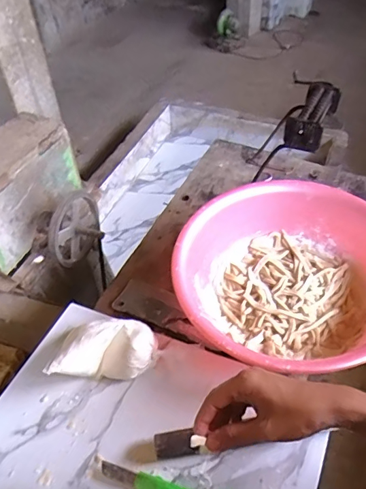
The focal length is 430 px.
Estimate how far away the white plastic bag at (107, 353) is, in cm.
69.8
